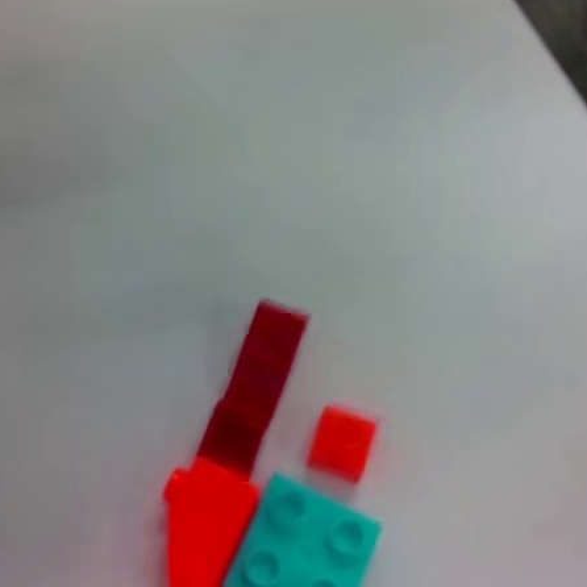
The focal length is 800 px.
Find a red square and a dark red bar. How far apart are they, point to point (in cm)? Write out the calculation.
Red square: pixel (344, 440), depth ≈ 21.7 cm
Dark red bar: pixel (261, 378), depth ≈ 22.4 cm
Offset in the image plane ≈ 2.7 cm
Depth offset = 22.4 - 21.7 = 0.7 cm
Distance = √(offset in the image plane² + depth offset²) = √(2.7² + 0.7²) = 2.8 cm
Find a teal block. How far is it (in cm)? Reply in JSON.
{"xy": [306, 546], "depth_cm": 20.2}
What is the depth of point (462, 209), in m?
0.260
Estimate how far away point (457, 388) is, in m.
0.231
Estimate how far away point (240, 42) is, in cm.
29.7
